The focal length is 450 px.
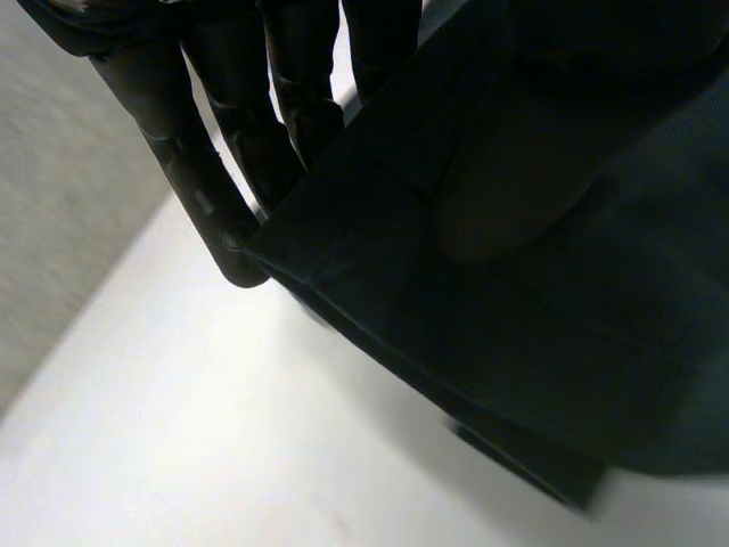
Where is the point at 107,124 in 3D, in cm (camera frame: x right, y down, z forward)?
(-36.0, -21.3, 62.0)

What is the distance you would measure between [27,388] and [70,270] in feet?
0.575

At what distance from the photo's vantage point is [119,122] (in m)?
0.628

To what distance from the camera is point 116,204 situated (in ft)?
2.138

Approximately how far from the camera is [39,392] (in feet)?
1.949

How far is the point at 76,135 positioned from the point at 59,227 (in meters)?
0.129

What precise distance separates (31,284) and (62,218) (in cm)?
10.0

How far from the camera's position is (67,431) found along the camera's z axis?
1.597ft

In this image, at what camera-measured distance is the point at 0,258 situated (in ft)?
1.916

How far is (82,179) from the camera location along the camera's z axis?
2.027 feet

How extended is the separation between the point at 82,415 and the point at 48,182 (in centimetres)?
32.0

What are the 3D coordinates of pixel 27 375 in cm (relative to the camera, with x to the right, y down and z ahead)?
(-48.3, 14.1, 63.4)

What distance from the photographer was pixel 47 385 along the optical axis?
23.21 inches

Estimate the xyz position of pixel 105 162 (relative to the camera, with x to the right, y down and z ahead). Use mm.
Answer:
(-369, -163, 629)

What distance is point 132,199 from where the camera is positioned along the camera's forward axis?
0.664 metres

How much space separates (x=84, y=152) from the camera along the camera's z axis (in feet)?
2.005

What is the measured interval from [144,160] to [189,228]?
0.165 meters

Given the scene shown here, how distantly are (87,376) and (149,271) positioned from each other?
14.6 centimetres
